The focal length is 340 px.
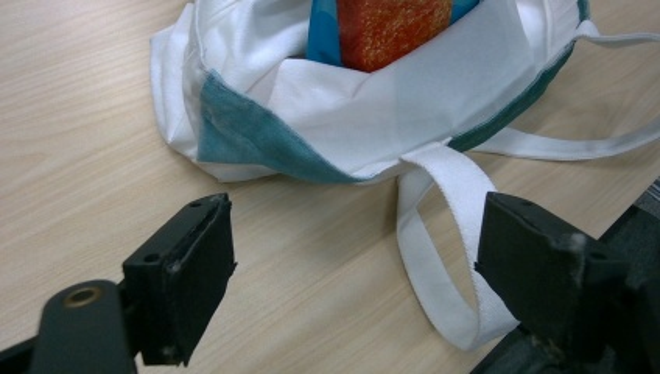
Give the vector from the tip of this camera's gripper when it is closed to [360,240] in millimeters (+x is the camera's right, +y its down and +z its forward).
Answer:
(8, 24, 88)

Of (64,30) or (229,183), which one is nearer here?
(229,183)

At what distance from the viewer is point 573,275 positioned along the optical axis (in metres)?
0.06

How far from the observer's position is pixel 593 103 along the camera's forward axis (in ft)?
0.94

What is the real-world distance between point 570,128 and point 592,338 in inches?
10.28

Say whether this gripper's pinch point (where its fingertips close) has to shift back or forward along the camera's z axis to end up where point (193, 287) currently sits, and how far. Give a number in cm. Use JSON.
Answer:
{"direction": "back", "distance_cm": 4.0}

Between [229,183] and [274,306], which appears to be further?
[229,183]

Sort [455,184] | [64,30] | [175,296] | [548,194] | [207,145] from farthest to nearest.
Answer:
[64,30]
[548,194]
[207,145]
[455,184]
[175,296]

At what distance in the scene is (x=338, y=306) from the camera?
181 millimetres

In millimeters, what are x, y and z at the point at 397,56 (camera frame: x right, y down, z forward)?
(40, -78, 201)

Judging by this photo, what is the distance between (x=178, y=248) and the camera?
0.07 meters

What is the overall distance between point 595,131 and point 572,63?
0.273 feet

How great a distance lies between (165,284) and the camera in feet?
0.21

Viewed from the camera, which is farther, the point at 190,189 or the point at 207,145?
the point at 190,189

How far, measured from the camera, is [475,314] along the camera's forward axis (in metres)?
0.18

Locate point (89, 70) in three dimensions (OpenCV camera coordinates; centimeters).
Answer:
(-17.9, -8.6, 24.9)

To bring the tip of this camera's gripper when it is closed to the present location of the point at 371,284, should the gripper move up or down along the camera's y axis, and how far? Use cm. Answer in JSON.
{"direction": "down", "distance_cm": 4.7}

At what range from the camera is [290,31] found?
203 millimetres

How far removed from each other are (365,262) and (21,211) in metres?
0.20

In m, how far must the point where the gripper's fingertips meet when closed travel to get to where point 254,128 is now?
0.07

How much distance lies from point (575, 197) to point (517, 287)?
201 millimetres

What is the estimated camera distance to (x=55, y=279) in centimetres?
17.3

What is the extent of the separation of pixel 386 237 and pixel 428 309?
0.05 m

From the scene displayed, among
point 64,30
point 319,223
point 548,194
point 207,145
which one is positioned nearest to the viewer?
point 207,145

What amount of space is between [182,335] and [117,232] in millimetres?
150

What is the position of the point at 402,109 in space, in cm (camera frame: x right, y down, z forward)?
(4.1, -4.4, 19.0)

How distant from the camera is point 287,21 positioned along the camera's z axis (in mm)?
205
